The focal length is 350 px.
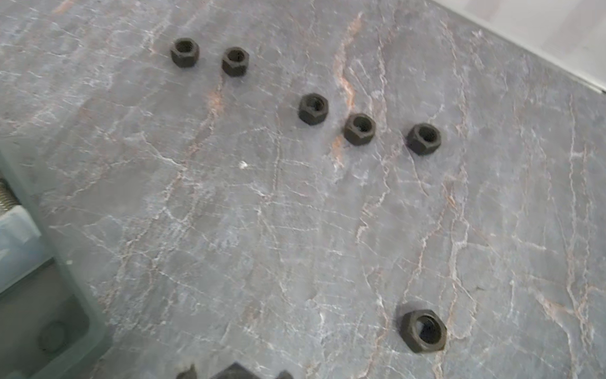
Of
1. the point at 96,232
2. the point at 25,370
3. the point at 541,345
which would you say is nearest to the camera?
the point at 25,370

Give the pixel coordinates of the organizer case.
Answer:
(69, 334)

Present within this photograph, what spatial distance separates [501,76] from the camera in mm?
360

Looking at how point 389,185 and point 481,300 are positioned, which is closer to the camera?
point 481,300

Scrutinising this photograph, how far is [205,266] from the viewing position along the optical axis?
20.8cm

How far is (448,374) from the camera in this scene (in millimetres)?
219

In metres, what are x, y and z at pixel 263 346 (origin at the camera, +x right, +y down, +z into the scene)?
(-0.024, 0.082, 0.198)

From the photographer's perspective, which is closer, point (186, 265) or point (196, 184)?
point (186, 265)

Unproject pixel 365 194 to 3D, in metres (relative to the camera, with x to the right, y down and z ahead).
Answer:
(0.041, 0.003, 0.263)

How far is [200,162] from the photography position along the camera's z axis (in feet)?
0.791

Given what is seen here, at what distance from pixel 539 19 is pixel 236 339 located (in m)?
0.463

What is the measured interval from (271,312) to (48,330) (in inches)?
4.85

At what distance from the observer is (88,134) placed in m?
0.228

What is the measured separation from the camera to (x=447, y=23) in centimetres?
38.3

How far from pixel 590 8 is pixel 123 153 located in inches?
18.89

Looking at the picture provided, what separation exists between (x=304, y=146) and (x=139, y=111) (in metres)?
0.127

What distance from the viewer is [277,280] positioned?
0.713ft

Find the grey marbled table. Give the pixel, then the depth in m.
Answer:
(211, 231), 0.220 m

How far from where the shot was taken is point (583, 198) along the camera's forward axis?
1.016ft
